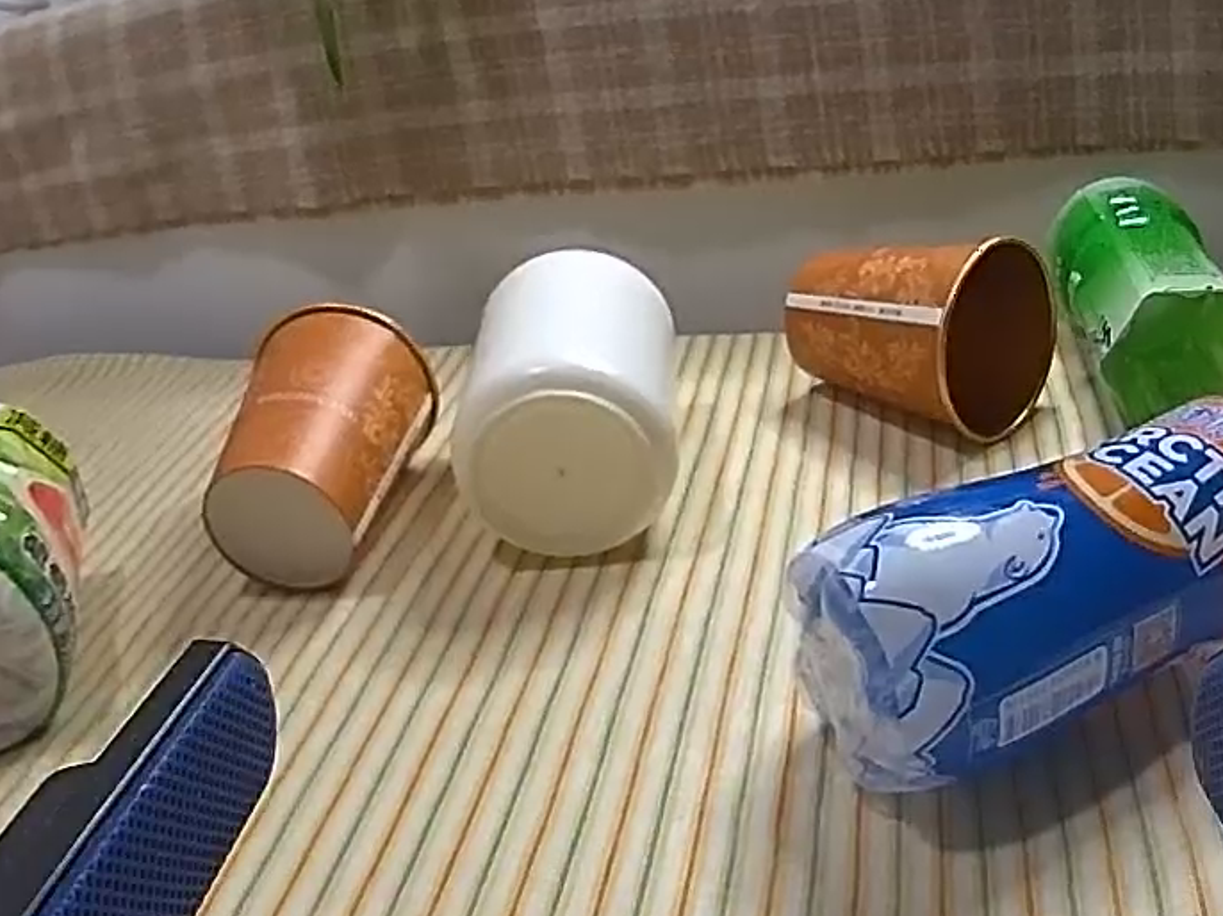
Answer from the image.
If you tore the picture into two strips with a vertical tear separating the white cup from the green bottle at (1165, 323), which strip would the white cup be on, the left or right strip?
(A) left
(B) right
(A) left
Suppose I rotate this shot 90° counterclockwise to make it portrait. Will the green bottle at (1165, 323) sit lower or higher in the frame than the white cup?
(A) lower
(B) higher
(B) higher
